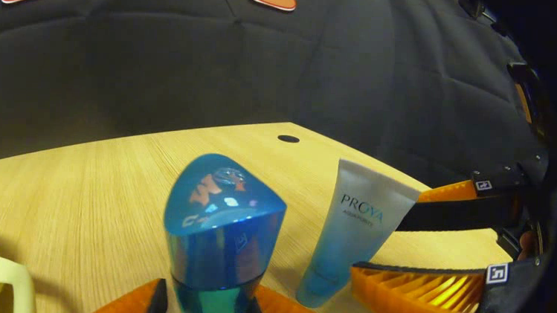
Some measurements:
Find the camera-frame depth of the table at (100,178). around 292 millimeters
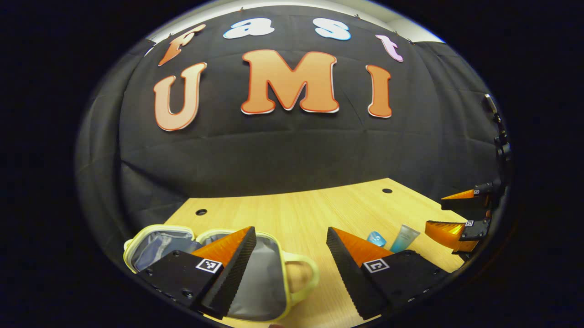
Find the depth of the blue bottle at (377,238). around 203 millimeters
